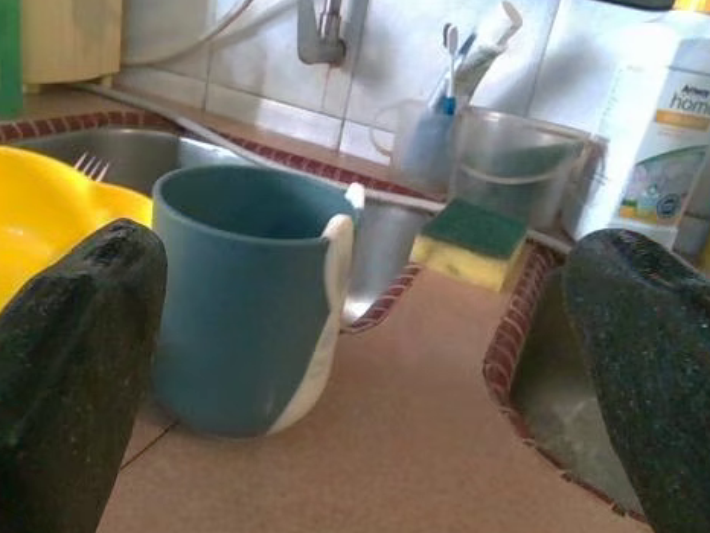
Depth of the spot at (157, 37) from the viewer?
29.8 in

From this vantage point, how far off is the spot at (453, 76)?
22.0 in

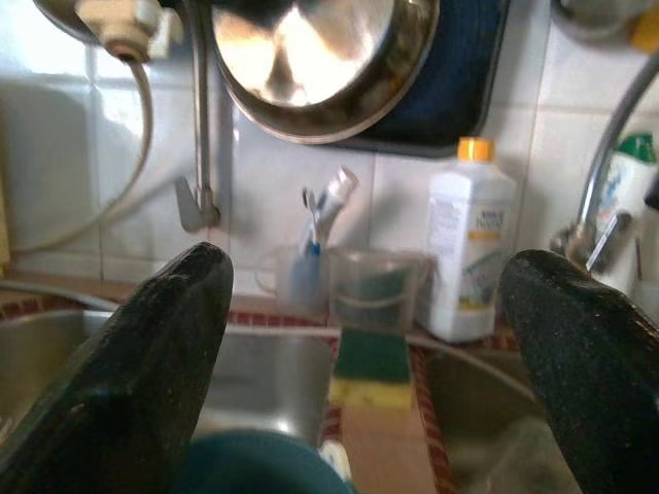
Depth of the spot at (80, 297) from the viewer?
20.8 in

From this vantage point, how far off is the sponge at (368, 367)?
14.3 in

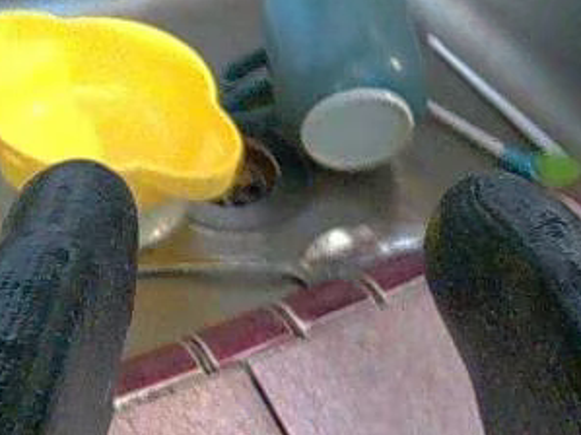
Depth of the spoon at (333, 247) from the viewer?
14.7 in

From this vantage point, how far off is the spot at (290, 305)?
6.4 in

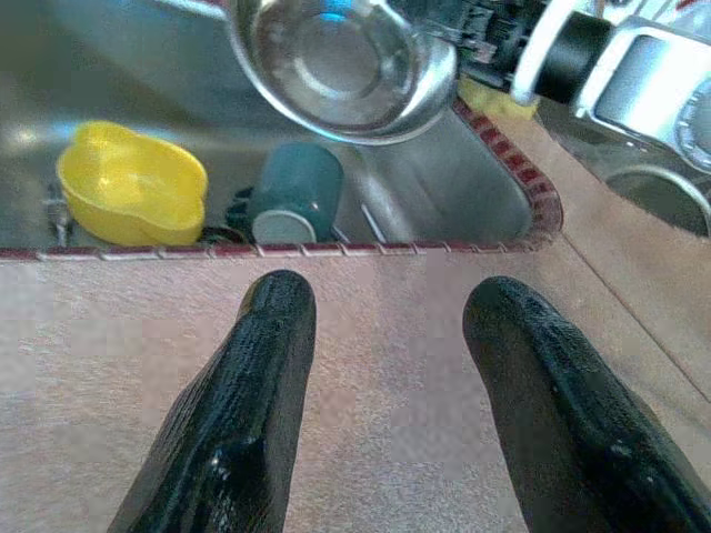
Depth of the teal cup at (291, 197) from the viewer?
15.0 in

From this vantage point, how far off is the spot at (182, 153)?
15.2 in

